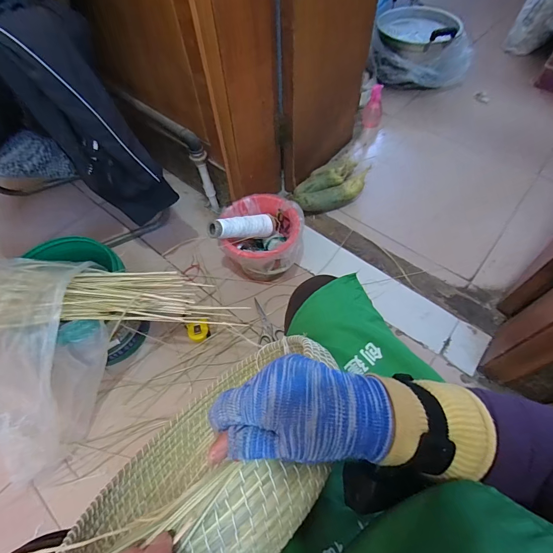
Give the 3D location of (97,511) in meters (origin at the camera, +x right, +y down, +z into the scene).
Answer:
(-0.224, 0.295, 0.409)

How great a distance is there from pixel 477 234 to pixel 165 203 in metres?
0.998

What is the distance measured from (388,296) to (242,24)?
77.3 cm

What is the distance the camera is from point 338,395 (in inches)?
9.19

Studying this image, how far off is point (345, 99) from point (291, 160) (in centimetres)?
33.3

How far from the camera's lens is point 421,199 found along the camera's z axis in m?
1.201

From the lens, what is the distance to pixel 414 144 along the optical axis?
126.8cm

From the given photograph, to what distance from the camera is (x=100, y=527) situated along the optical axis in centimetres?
40.1

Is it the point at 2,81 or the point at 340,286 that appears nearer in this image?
the point at 340,286

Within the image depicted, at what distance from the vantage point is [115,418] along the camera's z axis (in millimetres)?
820

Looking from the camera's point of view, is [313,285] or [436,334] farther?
[436,334]

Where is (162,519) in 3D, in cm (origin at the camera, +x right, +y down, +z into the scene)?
(-7.6, 16.2, 21.7)

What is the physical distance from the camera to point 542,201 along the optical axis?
1095 millimetres

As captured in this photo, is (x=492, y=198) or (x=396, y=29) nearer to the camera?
(x=492, y=198)

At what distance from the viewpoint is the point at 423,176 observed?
1.205 m

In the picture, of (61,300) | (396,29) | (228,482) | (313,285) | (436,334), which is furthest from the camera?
(396,29)

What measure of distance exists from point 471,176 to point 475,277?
38.0 cm

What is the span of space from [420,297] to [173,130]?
0.880 metres

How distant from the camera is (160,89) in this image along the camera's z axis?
0.926 meters

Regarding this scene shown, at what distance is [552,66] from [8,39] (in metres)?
2.023

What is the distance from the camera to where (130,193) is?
0.795 m

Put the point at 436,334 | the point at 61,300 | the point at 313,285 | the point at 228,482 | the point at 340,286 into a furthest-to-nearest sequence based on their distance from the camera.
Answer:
the point at 436,334, the point at 61,300, the point at 313,285, the point at 340,286, the point at 228,482

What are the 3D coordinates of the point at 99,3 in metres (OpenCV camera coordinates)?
(-0.469, -0.726, 0.865)
